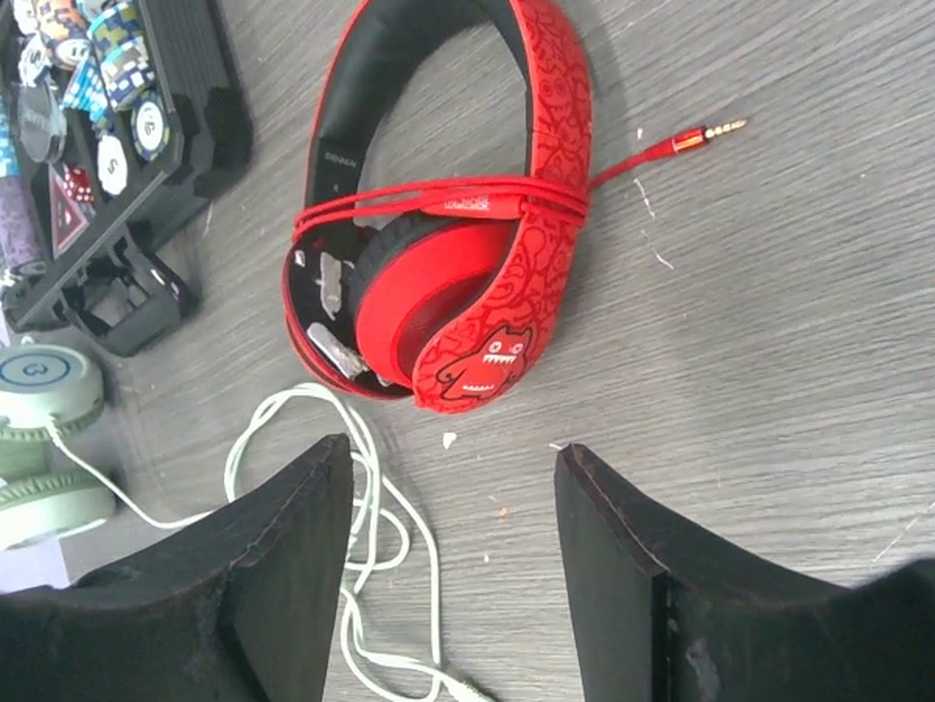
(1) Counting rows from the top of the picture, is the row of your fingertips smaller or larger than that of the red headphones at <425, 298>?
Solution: larger
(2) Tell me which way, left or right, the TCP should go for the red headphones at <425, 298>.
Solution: left
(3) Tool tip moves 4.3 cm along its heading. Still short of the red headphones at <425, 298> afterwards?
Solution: yes
